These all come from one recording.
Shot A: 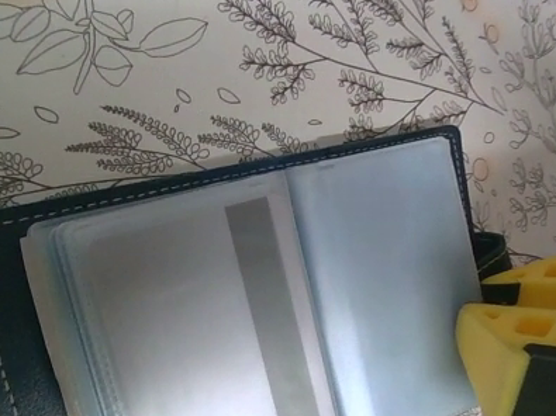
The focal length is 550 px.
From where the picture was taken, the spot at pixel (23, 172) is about 130 millimeters away.
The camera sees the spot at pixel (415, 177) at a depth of 175 millimeters.
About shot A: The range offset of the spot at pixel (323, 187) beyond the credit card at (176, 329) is 25 millimeters.
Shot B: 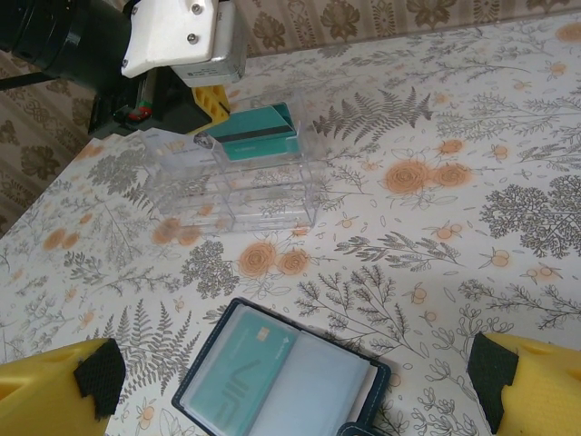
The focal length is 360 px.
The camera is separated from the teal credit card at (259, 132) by 364 millimeters.
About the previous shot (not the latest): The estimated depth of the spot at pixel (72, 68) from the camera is 137 millimeters.
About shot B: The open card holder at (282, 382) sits 266 millimeters from the camera.
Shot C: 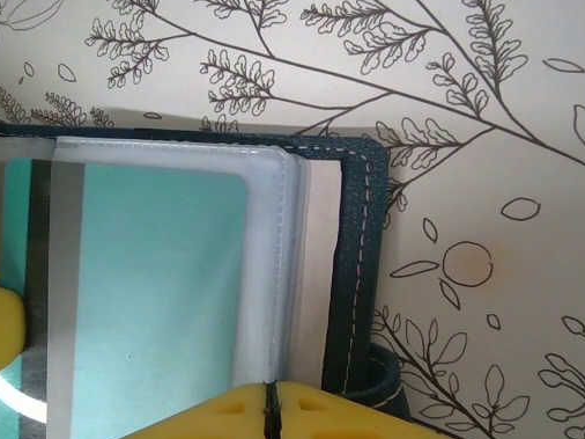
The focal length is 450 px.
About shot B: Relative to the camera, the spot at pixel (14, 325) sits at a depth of 438 millimeters.
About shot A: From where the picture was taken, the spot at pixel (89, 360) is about 124 millimeters away.
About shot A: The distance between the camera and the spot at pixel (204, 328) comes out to 136 millimeters.
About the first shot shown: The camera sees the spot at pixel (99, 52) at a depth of 140 millimeters.
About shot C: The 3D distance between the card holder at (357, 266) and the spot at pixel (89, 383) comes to 67 millimeters.
